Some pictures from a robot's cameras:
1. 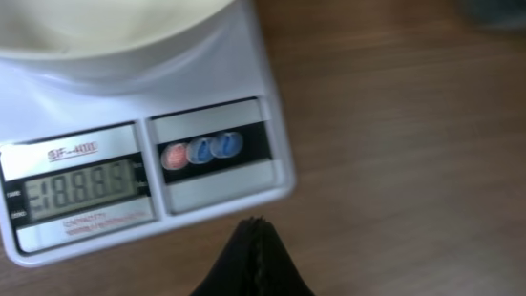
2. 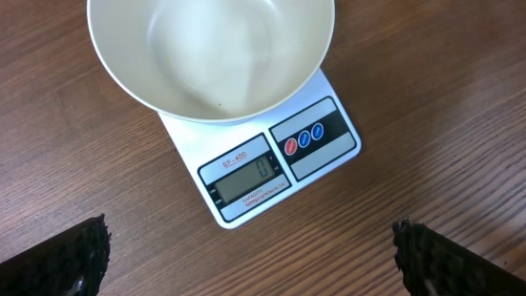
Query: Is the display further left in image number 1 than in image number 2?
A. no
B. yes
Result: B. yes
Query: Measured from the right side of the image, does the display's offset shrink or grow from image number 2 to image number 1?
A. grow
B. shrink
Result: A. grow
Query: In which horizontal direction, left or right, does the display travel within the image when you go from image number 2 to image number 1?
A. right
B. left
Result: B. left
